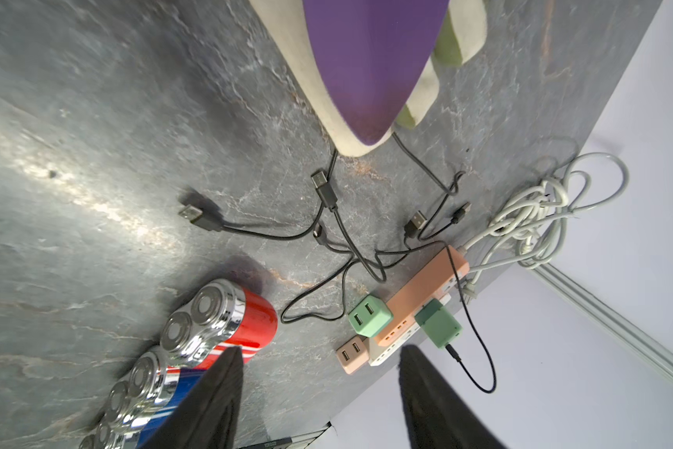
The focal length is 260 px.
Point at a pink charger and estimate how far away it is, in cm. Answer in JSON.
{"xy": [351, 353], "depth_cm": 37.0}
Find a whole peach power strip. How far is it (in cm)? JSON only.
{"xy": [420, 293], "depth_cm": 35.3}
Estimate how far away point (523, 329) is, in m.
0.69
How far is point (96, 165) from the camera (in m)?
0.10
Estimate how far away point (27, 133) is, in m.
0.09
